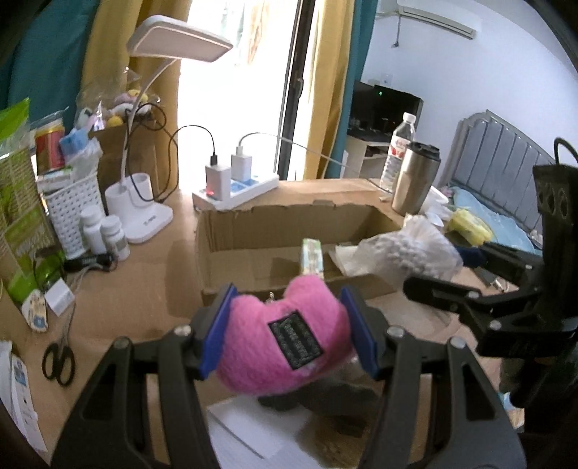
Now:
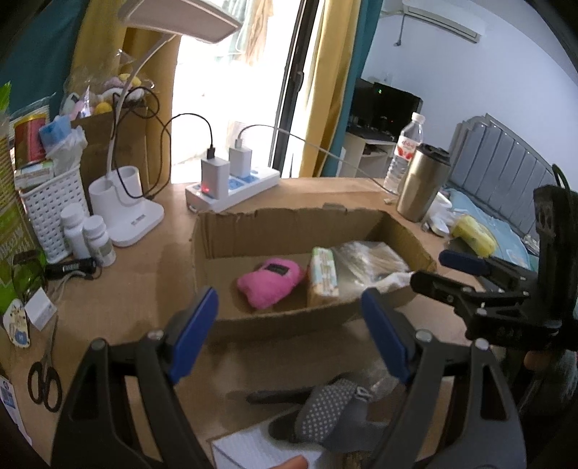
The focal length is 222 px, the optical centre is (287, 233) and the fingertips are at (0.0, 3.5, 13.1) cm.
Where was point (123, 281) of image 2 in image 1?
[136, 271]
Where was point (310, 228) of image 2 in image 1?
[302, 222]
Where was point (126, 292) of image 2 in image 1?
[139, 280]
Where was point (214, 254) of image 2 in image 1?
[217, 247]
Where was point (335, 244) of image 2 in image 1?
[324, 236]
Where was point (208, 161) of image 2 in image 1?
[211, 166]
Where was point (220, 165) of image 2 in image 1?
[222, 170]
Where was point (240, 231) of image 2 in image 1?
[239, 226]
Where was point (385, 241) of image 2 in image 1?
[374, 233]
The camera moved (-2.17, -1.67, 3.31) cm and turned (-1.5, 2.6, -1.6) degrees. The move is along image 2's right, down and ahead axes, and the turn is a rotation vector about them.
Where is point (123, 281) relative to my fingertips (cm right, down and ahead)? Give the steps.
Match in image 1: (136, 271)
Lens distortion: too large to triangulate
Depth ≈ 20.7 cm
Right of the camera ≈ -19.4 cm
Down from the camera ≈ 5.7 cm
Offset = (right, down, depth) - fingertips = (-19.4, 5.7, 20.7) - (0.0, 3.5, 13.1) = (-19.4, 2.2, 7.6) cm
Is that point where the fingertips would close? no
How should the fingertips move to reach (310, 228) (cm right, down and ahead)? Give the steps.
Match in image 1: (302, 222)
Lens distortion: small
Without the rotation = (302, 222) rotated by (1.5, -2.6, 1.6) degrees = (292, 216)
Disparity in x = 292 - 310 = -18 px
Pixels from centre = 292 - 287 = 5 px
Depth = (focal length * move right - pixels from centre * move ahead) / disparity = (222 * (-2.17) - 5 * 3.31) / (-18) = (-481.74 - 16.55) / (-18) = -498.29 / (-18) = 27.7 cm
Right of the camera = (x - centre x) * depth / focal length = (310 - 287) * 27.7 / 222 = 2.9 cm
Down from the camera = (y - centre y) * depth / focal length = (228 - 233) * 27.7 / 222 = -0.6 cm
Offset = (right, down, depth) - fingertips = (2.9, -0.6, 27.7) - (0.0, 3.5, 13.1) = (2.9, -4.1, 14.6) cm
Is that point where the fingertips would close? no
